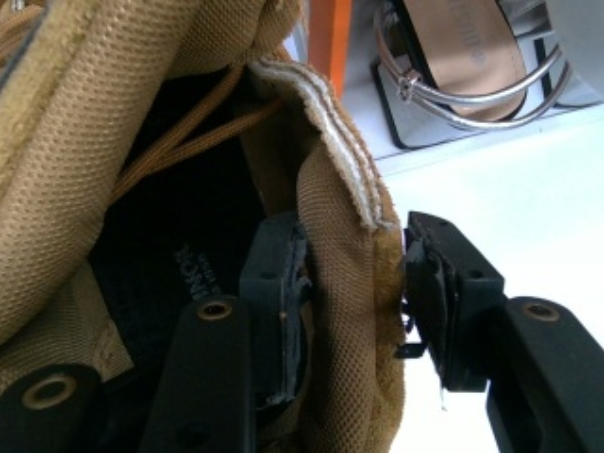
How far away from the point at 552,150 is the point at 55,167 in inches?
11.19

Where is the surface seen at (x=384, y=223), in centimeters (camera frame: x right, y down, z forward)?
(1.8, -0.1, 9.0)

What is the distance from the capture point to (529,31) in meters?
0.234

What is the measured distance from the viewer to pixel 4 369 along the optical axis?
0.066 m

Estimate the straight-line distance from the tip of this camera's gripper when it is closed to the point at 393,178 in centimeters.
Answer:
13.5

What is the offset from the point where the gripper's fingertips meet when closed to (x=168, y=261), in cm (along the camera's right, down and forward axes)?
(-6.6, 0.7, 4.7)

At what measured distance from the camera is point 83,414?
0.174 ft

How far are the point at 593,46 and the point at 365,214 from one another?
1.97 inches

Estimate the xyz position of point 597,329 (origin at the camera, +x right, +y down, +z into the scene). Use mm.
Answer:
(204, 71, 272)

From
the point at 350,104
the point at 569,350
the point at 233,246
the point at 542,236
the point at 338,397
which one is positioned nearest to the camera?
the point at 569,350

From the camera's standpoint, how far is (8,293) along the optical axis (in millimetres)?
72

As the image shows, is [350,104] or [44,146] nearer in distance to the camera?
[44,146]

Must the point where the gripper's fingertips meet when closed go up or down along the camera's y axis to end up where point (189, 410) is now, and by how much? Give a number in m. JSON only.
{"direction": "down", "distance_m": 0.017}

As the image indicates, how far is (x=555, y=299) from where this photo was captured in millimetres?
263

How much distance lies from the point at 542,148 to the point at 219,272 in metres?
0.223

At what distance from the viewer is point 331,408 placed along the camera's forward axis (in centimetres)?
8.4

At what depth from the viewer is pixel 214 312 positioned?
0.073m

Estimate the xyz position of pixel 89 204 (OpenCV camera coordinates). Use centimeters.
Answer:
(-3.8, -0.4, 7.4)

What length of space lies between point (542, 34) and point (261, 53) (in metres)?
0.179

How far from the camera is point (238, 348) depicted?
0.062 metres

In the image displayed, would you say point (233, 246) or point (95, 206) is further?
point (233, 246)

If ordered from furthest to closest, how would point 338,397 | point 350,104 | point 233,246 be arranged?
point 350,104 > point 233,246 > point 338,397

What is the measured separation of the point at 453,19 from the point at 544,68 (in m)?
0.051

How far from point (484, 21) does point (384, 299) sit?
15.9 centimetres

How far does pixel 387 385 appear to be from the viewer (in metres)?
0.090

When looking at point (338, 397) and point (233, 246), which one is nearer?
point (338, 397)

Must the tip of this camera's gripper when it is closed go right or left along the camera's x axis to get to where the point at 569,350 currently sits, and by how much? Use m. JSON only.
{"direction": "right", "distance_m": 0.025}
